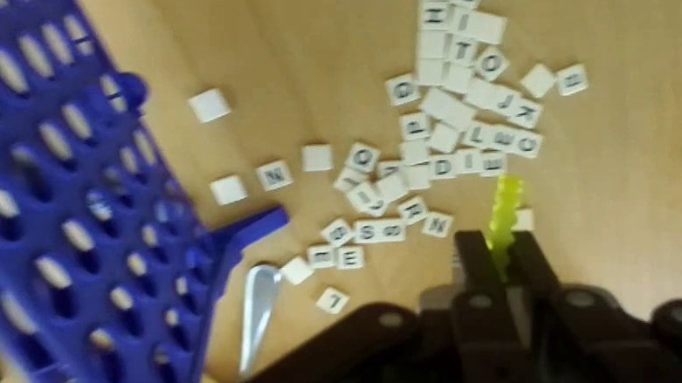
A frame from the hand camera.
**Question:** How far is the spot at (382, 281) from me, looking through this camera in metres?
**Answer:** 0.501 m

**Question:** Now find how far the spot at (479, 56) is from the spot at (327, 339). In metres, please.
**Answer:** 0.357 m

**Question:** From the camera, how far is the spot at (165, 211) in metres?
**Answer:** 0.339 m

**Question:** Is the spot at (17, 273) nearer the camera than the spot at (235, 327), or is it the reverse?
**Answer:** The spot at (17, 273)

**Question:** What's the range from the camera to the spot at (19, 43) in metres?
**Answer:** 0.267 m

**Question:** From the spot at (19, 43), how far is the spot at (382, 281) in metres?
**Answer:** 0.313 m

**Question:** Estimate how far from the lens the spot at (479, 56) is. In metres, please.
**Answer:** 0.435 m

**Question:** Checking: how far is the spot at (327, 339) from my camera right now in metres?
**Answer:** 0.114 m

